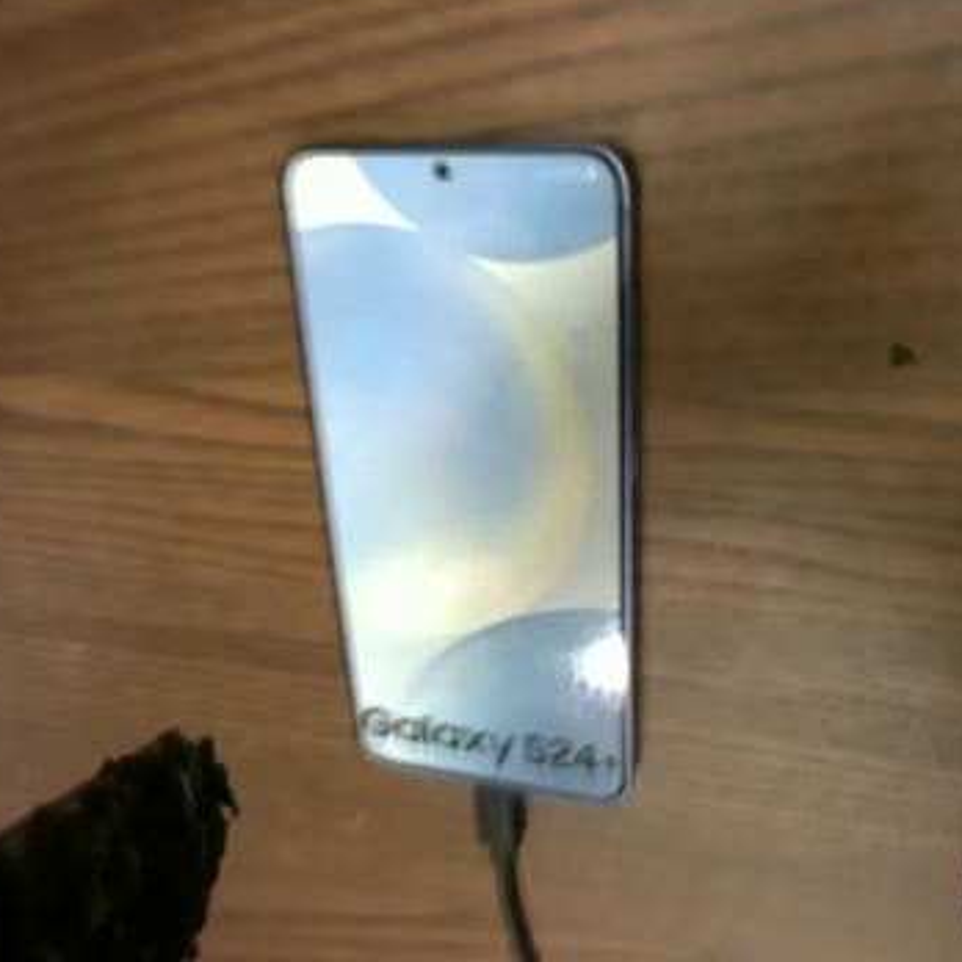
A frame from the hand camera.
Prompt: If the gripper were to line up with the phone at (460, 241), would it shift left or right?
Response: Left, no doubt.

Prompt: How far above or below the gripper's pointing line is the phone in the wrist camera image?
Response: Should be 36 millimeters up.

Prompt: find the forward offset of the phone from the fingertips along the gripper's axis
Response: About 111 millimeters along the axis.

